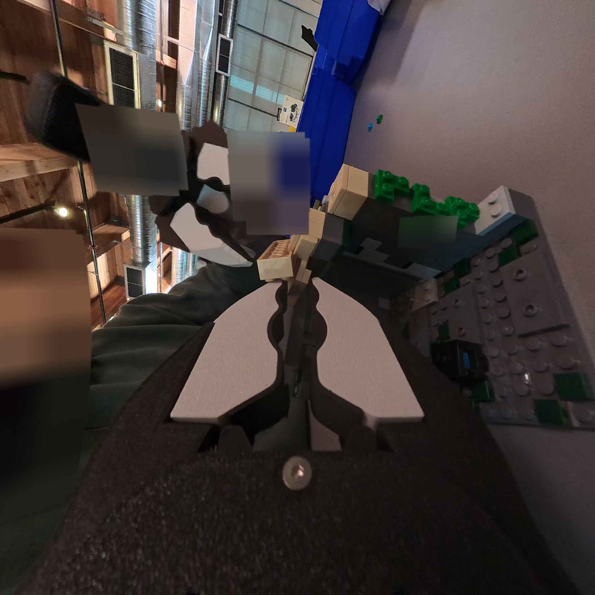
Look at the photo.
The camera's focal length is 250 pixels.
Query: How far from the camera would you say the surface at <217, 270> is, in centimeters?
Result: 44.4 centimeters
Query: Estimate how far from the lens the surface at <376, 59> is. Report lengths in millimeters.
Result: 442 millimeters
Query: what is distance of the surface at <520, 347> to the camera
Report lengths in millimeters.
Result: 97 millimeters
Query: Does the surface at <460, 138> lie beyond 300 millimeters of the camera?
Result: no
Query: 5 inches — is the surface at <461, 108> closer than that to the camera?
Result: no
